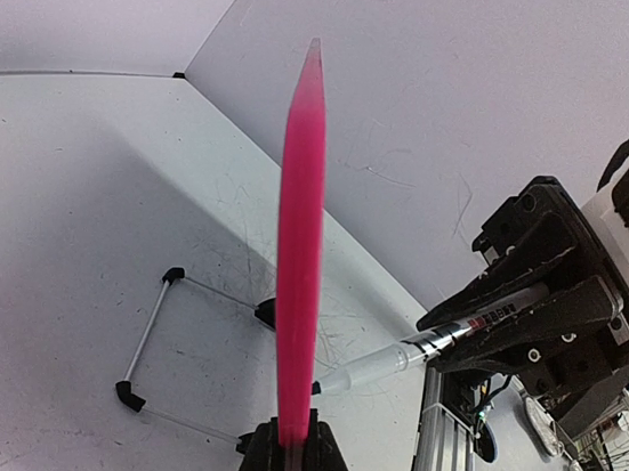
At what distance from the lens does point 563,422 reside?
2.891 ft

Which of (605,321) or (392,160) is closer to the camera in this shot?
(605,321)

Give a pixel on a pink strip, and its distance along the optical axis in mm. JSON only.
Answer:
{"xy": [301, 245], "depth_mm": 62}

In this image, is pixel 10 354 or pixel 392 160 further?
pixel 392 160

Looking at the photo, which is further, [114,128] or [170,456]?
[114,128]

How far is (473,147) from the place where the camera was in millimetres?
665

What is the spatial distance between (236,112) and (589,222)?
2.477 ft

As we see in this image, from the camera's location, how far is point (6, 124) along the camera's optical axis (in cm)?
32.3

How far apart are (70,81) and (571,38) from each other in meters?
0.84

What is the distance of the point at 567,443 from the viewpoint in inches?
29.05

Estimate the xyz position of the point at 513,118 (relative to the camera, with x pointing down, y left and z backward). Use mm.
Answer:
(-213, -363, -626)

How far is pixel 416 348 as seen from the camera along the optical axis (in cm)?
11.9

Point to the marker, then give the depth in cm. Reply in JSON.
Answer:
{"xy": [392, 363], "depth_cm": 11.4}

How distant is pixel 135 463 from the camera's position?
211 millimetres

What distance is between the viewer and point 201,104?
28.50 inches

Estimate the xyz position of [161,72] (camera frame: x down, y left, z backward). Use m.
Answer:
(-0.354, 0.327, -0.745)

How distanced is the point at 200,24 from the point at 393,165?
0.49 metres

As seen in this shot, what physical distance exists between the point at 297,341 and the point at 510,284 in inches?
4.52

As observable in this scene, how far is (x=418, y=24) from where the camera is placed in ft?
2.10
